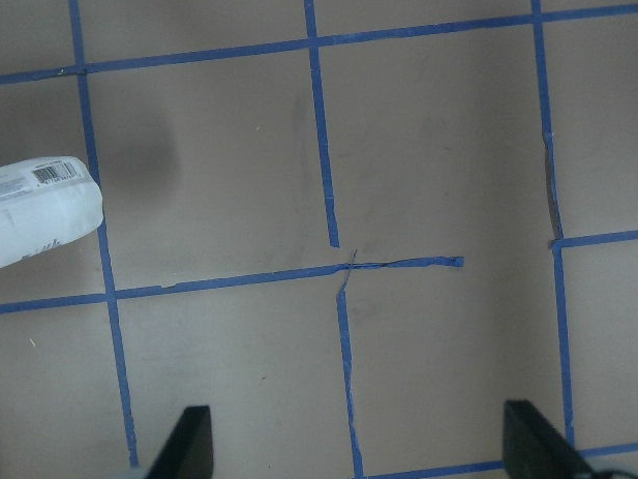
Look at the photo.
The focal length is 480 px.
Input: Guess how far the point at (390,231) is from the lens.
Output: 0.512 m
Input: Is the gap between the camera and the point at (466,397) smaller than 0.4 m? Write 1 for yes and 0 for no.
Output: 0
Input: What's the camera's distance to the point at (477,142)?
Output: 0.507 m
